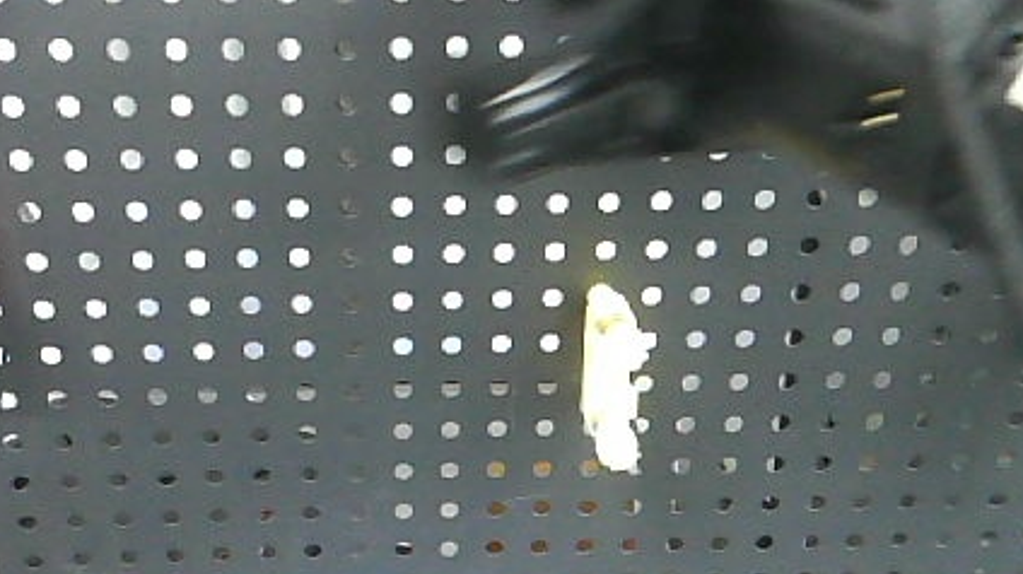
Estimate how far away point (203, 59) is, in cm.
33.6
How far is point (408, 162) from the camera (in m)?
0.352
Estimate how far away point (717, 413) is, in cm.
39.4
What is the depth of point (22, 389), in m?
0.379
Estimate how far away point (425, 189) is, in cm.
35.8
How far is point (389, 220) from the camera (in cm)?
36.1
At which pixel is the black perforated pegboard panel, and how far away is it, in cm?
(133, 457), 39.1 cm
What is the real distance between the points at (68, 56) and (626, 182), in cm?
16.6
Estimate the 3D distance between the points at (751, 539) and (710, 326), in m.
0.085
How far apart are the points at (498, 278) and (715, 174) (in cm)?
7.2
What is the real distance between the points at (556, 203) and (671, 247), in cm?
3.9
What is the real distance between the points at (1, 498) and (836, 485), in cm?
28.4
